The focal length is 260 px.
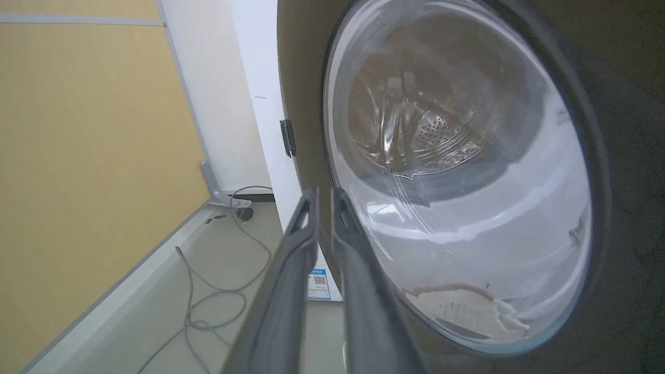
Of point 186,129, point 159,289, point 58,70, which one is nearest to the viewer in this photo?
point 58,70

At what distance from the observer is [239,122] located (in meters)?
1.022

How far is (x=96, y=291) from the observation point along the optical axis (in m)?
0.679

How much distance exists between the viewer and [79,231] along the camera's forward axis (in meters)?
0.642

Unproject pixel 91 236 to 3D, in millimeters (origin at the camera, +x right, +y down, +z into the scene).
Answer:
(-649, 150, 669)

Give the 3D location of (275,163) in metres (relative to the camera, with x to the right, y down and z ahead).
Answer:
(-0.099, -0.032, 0.468)

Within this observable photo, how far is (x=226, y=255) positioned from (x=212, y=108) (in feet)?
1.882

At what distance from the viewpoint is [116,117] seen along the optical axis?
2.397 feet

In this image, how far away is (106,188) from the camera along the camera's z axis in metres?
0.707

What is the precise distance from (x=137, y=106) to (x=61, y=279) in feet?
1.730

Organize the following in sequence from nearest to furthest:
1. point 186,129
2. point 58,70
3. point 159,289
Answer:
1. point 58,70
2. point 159,289
3. point 186,129

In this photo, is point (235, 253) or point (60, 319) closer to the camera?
point (60, 319)

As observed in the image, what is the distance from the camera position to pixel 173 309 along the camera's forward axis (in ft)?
2.362

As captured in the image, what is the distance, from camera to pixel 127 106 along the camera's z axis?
75.9 centimetres

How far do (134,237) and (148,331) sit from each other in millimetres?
291

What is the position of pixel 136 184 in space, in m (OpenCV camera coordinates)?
(-0.616, 0.011, 0.796)

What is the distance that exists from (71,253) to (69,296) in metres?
0.111

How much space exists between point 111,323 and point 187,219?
40.0 centimetres

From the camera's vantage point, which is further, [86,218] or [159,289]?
[159,289]

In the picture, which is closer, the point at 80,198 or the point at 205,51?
the point at 80,198

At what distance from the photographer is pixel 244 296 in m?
0.727

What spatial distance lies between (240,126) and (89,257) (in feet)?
2.085

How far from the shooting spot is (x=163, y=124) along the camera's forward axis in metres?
0.887
